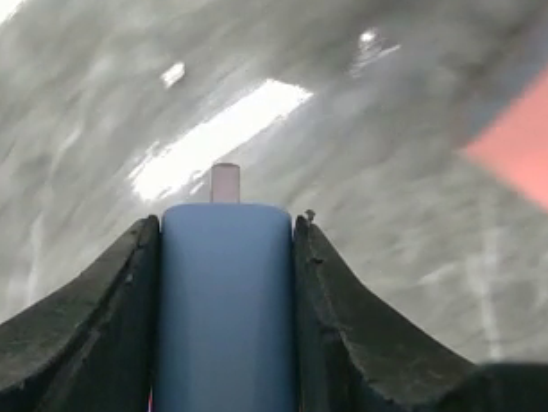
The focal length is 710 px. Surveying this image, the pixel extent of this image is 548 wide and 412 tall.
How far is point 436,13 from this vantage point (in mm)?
178

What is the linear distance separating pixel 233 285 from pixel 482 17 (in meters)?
0.097

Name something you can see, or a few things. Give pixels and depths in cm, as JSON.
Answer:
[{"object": "small blue plug", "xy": [224, 326], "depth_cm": 13.0}]

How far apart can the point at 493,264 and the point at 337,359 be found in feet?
0.504

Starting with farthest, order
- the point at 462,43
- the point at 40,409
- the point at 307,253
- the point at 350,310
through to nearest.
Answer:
the point at 462,43, the point at 307,253, the point at 350,310, the point at 40,409

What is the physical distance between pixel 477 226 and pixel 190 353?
0.390 ft

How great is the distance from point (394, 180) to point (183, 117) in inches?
2.60

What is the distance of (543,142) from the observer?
0.541 feet

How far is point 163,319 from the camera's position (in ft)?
0.438

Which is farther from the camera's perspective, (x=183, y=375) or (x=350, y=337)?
(x=183, y=375)

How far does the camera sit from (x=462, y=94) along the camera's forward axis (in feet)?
0.626

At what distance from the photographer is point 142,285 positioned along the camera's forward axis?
127 millimetres

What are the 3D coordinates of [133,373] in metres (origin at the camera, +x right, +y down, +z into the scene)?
(-0.024, 0.029, 0.123)

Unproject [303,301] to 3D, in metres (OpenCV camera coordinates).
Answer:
(0.005, 0.016, 0.123)

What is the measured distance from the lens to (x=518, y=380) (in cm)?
3.5

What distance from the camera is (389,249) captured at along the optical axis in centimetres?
22.8

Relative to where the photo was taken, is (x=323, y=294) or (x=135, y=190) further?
(x=135, y=190)

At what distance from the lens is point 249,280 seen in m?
0.134
